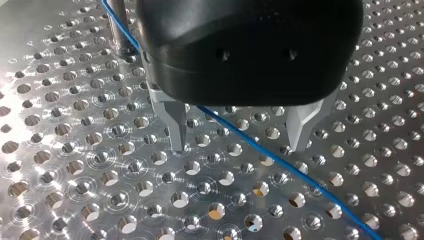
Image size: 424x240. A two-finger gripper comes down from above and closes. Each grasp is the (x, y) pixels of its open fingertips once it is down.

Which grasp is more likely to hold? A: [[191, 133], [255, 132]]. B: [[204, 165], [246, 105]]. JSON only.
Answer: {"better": "B", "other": "slips"}

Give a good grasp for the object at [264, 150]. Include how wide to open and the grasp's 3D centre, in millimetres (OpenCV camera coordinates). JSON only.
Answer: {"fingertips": [[225, 167], [253, 113]], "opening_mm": 44, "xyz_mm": [15, 6, 182]}

